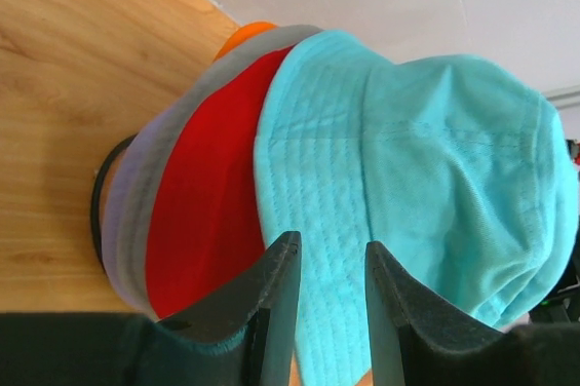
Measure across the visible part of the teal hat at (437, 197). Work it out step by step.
Real size ≈ 14.7 cm
Endpoints: (266, 241), (572, 164)
Size in pixels = sqrt((572 - 266)^2 + (241 - 164)^2) = 316 px
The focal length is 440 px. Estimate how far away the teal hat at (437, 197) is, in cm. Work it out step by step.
Distance = focal length * real size / size in pixels = 440 * 14.7 / 316 = 20.5 cm
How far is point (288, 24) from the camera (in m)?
0.509
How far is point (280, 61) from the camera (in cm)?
22.5
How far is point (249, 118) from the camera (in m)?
0.204
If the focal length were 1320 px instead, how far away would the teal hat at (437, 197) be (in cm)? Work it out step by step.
Distance = focal length * real size / size in pixels = 1320 * 14.7 / 316 = 61.4 cm
